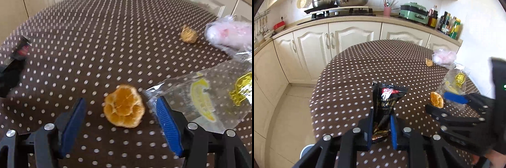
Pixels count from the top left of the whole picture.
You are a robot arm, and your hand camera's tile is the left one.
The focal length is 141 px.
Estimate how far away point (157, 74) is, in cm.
16.2
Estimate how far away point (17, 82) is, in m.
0.12
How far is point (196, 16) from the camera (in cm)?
28.3
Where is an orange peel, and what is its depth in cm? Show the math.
Pixel: (123, 105)
Endpoints: (104, 102), (145, 109)
Size in the image = √((145 − 104)² + (109 − 102)²) = 42 px
Actual size ≈ 3.8 cm
Depth = focal length × actual size / size in the image = 141 × 3.8 / 42 = 12.8 cm
